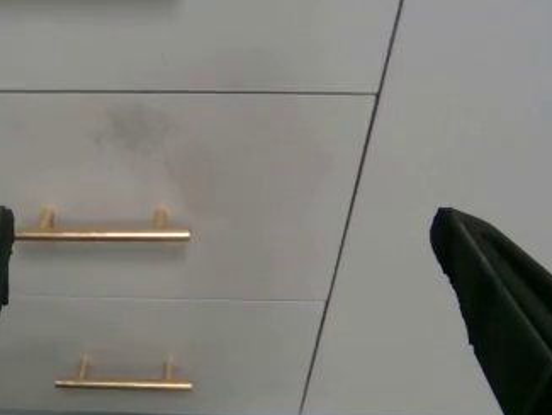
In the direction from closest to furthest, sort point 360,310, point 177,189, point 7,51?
point 7,51 < point 177,189 < point 360,310

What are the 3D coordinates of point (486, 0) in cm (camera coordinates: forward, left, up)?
(39.9, -13.6, 13.6)

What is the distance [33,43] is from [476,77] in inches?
12.55

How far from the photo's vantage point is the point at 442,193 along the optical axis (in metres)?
0.519

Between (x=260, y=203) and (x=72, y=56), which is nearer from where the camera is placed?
(x=72, y=56)

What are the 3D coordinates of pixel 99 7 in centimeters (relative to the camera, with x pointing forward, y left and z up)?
(35.5, 11.6, 13.1)

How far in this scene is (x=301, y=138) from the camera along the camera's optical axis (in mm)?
454

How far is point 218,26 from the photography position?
0.379 m

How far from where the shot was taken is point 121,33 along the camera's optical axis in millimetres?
369

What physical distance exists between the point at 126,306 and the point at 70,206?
15.5 cm

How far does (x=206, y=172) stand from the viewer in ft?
1.523

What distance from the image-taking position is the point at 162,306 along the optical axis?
0.584 metres

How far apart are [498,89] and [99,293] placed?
402mm

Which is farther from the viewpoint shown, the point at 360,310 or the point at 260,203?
the point at 360,310

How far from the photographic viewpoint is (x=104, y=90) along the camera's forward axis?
397 mm

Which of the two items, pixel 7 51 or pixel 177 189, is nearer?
pixel 7 51

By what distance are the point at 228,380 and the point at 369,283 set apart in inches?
9.31

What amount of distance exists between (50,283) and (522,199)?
0.452 meters

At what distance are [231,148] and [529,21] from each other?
22.3cm

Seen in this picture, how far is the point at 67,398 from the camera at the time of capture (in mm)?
709

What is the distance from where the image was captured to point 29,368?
0.640 meters

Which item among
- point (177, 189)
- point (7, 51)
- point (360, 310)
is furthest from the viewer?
point (360, 310)

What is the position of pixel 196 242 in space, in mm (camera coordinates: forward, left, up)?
(520, 76, -33)
